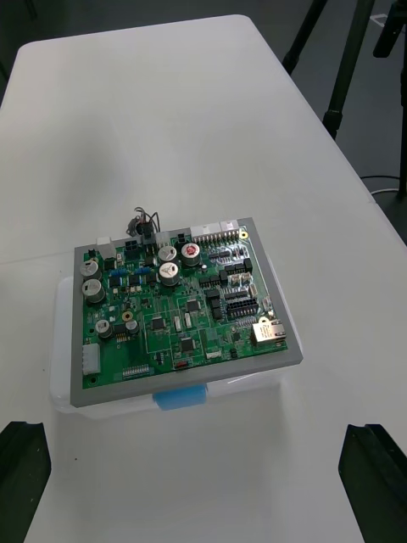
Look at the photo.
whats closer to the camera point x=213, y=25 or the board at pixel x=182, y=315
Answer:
the board at pixel x=182, y=315
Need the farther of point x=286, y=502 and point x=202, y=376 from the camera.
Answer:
point x=286, y=502
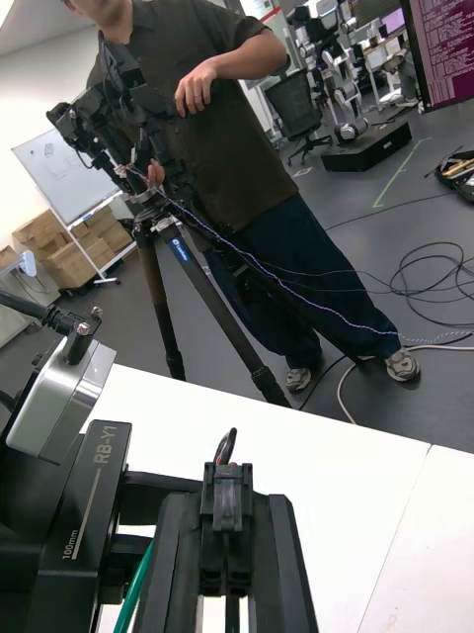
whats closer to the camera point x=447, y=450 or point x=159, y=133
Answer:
point x=447, y=450
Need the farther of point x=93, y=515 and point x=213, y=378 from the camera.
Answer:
point x=213, y=378
